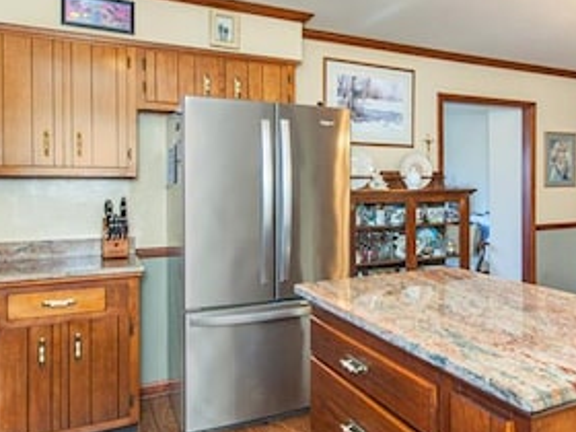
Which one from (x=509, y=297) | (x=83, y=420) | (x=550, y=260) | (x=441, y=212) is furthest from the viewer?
(x=550, y=260)

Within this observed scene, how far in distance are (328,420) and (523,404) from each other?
3.72ft

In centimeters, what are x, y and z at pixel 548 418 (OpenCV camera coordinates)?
(51, 40, 100)

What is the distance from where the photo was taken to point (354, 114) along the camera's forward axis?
430 cm

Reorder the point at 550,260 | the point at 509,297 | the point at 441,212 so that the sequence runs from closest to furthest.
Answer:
the point at 509,297, the point at 441,212, the point at 550,260

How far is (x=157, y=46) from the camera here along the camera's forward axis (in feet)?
11.6

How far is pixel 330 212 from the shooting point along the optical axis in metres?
3.30

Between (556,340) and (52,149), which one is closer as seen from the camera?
(556,340)

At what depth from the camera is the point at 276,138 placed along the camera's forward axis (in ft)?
10.4

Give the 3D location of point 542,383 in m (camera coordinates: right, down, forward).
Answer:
(0.49, 0.33, 0.99)

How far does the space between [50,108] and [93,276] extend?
1.00 m

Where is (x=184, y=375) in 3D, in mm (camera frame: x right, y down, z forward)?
(-490, 830, 3165)

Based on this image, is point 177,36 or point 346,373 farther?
point 177,36

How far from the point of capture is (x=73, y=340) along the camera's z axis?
10.1 feet

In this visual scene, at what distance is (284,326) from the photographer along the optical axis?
3.26m

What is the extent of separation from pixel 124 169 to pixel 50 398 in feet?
4.05

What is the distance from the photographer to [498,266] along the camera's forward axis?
17.1 feet

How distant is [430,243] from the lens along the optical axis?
4.16 metres

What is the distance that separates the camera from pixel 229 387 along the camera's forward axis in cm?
320

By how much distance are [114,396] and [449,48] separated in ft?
11.2

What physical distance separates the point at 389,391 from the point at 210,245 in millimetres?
1772

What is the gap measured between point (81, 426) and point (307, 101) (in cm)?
241

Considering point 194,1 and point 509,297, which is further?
point 194,1
